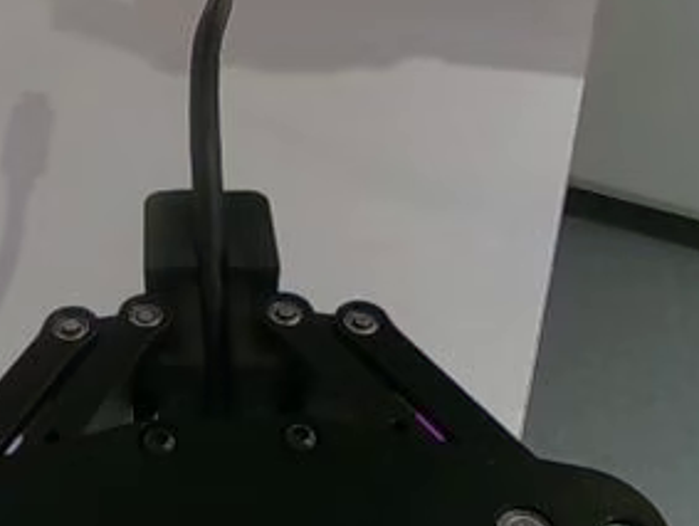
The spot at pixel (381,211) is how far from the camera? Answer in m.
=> 0.309
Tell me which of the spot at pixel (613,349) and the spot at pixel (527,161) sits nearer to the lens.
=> spot at pixel (527,161)
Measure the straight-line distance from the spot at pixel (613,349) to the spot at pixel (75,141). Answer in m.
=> 1.035
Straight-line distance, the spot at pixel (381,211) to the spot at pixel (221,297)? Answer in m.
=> 0.160
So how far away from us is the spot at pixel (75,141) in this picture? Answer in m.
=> 0.303
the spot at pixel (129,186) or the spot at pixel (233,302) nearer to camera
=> spot at pixel (233,302)
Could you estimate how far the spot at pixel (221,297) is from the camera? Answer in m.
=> 0.154
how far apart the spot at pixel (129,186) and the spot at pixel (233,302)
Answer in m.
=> 0.153
